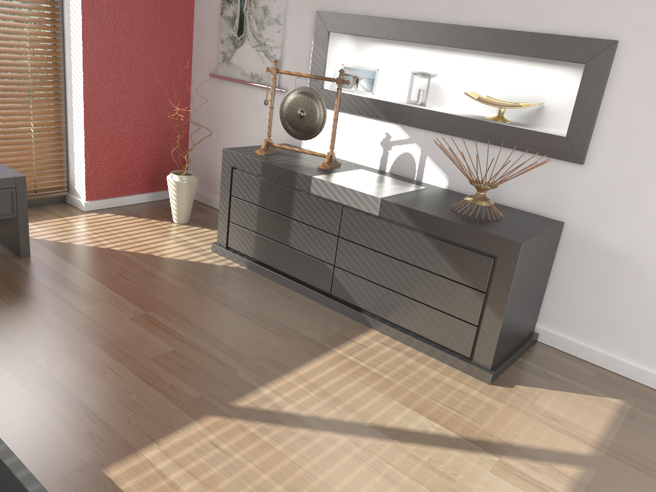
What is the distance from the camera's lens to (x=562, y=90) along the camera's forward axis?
270 cm

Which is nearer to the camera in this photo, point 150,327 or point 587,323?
point 150,327

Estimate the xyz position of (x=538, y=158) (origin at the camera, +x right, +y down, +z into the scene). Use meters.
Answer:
(0.96, -0.40, 2.59)

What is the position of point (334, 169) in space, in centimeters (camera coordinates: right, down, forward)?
(3, -40, 294)

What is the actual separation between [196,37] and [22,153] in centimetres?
136

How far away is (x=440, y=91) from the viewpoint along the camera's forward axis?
10.2 ft

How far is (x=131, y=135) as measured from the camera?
376 centimetres

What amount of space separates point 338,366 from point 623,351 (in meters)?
1.28

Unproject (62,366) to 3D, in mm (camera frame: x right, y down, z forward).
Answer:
(-967, 438, 2070)

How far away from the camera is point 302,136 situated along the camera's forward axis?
301 cm

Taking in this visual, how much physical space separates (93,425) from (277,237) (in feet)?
4.57

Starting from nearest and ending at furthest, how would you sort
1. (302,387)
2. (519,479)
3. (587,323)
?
(519,479), (302,387), (587,323)

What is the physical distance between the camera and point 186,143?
413 cm

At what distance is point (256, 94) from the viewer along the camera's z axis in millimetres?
3625

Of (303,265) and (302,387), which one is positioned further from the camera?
(303,265)

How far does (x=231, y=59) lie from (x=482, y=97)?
169 centimetres

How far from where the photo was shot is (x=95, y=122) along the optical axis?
3.54 metres

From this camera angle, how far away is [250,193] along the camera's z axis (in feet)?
9.90

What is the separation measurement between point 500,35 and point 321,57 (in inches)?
41.3

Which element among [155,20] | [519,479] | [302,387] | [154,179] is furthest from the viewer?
[154,179]

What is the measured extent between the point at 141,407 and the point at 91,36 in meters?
2.42

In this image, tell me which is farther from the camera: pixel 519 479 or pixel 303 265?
pixel 303 265

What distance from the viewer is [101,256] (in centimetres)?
303
